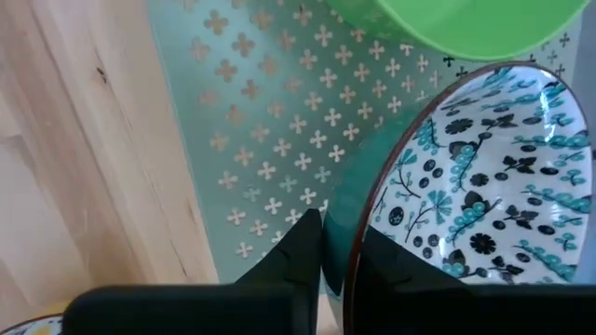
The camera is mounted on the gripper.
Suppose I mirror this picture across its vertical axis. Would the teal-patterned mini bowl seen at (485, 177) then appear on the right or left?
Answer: Left
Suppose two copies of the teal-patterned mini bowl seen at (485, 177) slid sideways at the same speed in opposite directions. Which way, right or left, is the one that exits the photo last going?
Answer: Left
